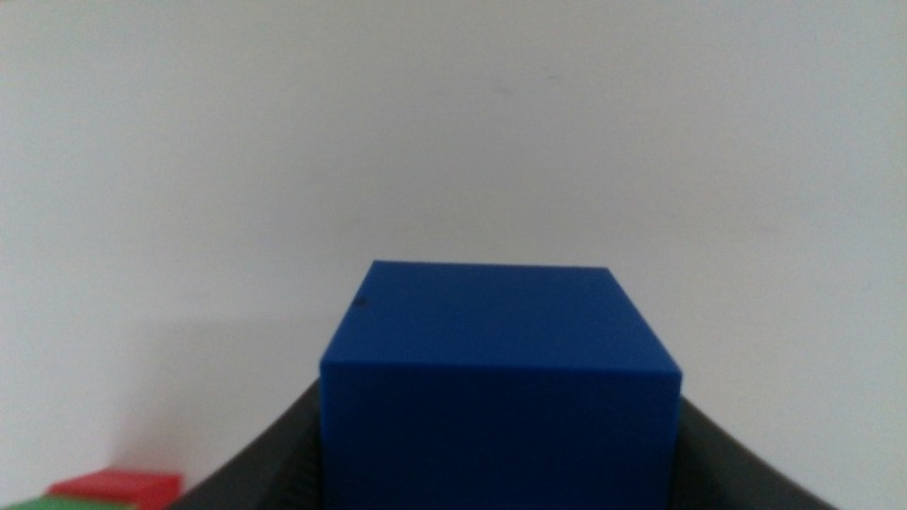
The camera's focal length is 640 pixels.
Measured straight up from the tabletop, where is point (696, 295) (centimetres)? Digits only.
0.0
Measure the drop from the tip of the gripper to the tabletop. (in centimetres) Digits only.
26.4
